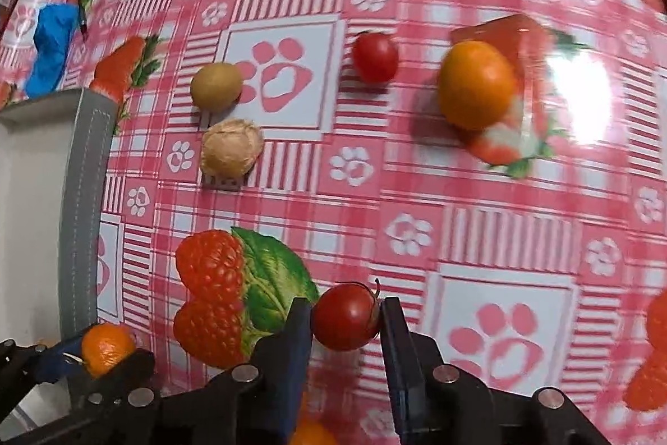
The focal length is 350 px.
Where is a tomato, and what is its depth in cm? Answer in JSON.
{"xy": [345, 317], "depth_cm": 10.7}
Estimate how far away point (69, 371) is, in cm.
13.1
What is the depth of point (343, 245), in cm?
15.4
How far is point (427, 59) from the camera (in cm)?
14.9
